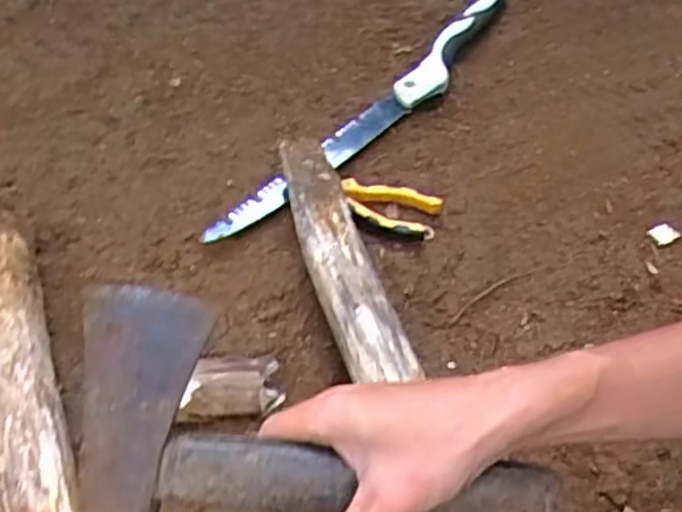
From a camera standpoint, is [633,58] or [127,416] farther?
[633,58]

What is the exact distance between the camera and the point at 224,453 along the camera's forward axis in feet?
1.332

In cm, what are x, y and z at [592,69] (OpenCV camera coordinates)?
(30.3, -22.5, 89.6)

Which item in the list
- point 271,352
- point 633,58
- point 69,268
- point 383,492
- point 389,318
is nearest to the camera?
point 383,492

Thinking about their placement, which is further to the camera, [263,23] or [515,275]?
[263,23]

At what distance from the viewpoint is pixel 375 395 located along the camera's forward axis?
40.2 centimetres

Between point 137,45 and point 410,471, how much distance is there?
75.0 cm

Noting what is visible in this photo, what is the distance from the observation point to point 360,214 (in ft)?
2.389

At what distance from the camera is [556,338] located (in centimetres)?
65.8

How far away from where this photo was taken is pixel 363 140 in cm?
79.5

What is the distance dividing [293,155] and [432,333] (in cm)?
21.4

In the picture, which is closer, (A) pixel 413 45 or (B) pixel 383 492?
(B) pixel 383 492

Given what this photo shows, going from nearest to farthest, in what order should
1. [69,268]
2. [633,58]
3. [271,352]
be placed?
[271,352]
[69,268]
[633,58]

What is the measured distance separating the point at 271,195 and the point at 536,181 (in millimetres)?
273

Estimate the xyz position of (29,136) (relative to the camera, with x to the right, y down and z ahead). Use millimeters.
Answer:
(-329, -127, 816)

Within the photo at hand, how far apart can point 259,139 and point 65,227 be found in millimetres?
216

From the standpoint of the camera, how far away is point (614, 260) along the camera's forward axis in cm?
70.4

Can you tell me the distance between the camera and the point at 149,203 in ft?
2.529

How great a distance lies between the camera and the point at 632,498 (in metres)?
0.557

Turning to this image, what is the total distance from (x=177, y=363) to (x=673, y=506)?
0.383 meters

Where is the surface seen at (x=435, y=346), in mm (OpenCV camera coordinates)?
(82, 78, 655)

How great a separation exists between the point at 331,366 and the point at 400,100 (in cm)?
32.5

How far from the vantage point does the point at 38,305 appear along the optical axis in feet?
2.052
